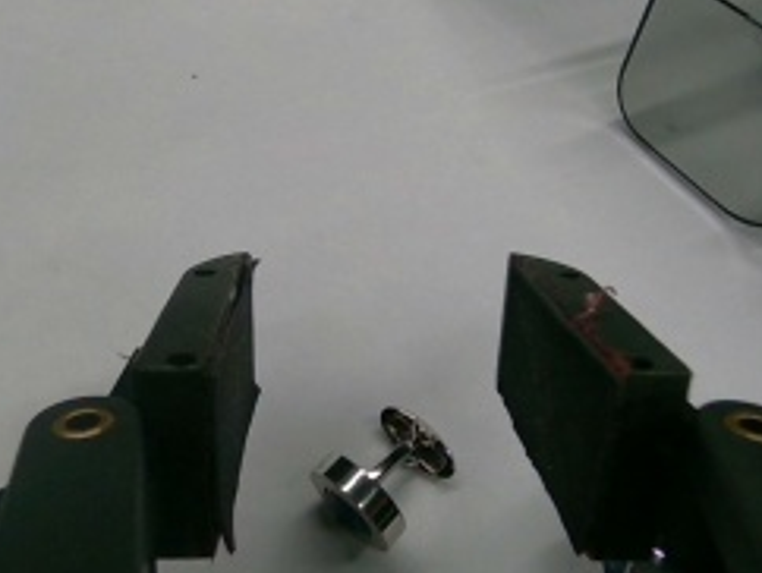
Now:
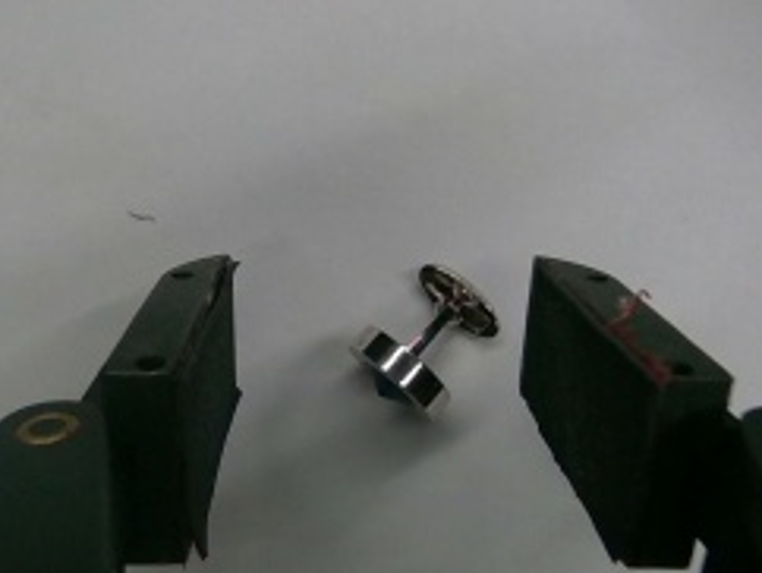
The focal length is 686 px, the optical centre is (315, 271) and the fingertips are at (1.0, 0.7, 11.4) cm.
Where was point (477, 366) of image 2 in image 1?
[434, 508]
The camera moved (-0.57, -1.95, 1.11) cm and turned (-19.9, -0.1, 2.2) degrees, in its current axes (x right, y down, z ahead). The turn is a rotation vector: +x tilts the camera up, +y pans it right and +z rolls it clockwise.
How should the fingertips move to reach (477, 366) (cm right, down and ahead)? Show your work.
In image 1: (434, 508)
Lens distortion: small
Without the rotation = (434, 508) rotated by (19.9, 0.1, -2.2) degrees = (433, 257)
Shift in y = 257 - 366 = -109 px
Pixels from centre = 257 - 271 = -14 px
Depth = (focal length * move down - pixels from centre * move ahead) / shift = (686 * (-1.95) - (-14) * 1.11) / (-109) = (-1337.7 - (-15.54)) / (-109) = -1322.16 / (-109) = 12.1 cm
Right of the camera = (x - centre x) * depth / focal length = (477 - 315) * 12.1 / 686 = 2.9 cm
Down from the camera = (y - centre y) * depth / focal length = (366 - 271) * 12.1 / 686 = 1.7 cm
From the fingertips = (right, down, depth) - fingertips = (2.9, 1.7, 12.1) - (1.0, 0.7, 11.4) = (1.9, 1.0, 0.7) cm
Would closing now pinch that exact spot? maybe
